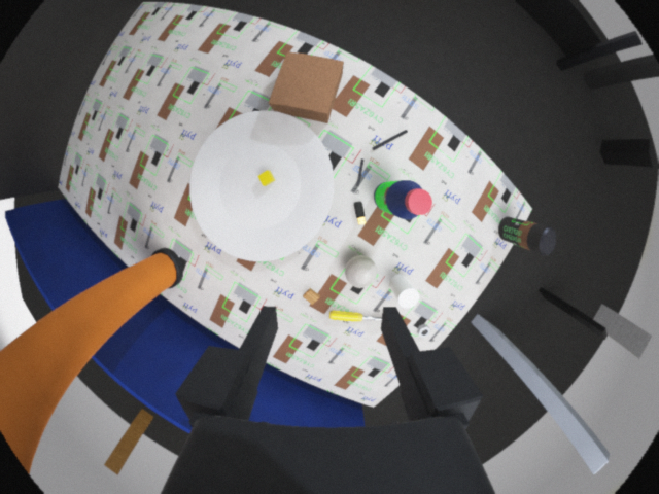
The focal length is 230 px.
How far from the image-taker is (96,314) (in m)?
0.181

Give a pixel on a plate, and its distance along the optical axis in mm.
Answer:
(252, 206), 402 mm

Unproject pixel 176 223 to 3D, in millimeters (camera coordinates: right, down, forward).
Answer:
(-316, -48, 413)

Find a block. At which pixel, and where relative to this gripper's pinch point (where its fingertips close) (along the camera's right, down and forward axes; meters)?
(311, 295), offset (-0.034, 0.050, 0.300)

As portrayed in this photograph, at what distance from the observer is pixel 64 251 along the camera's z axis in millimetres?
336

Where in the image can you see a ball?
(360, 271)

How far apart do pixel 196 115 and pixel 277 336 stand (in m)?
0.488

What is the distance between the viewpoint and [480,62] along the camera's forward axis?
0.936 m

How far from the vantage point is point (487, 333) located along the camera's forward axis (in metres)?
1.168

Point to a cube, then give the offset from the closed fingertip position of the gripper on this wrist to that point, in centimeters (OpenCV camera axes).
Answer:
(266, 178), offset (-10.6, -15.7, 23.5)

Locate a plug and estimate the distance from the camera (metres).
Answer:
(359, 212), 0.397 metres

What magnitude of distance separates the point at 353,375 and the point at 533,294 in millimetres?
1757

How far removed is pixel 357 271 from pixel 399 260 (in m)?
0.100

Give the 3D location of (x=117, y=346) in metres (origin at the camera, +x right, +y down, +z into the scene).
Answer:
(-0.434, 0.204, 0.310)

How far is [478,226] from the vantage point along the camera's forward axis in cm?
41.2

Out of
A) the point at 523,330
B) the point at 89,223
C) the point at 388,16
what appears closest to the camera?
the point at 89,223

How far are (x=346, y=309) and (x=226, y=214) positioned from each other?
29.6 centimetres

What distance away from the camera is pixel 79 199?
392 mm

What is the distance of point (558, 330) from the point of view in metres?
1.439

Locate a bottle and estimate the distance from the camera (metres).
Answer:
[400,199], 0.274 metres

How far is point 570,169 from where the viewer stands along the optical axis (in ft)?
3.516

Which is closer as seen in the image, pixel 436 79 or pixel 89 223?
pixel 89 223

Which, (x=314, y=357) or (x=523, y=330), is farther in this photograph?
(x=523, y=330)
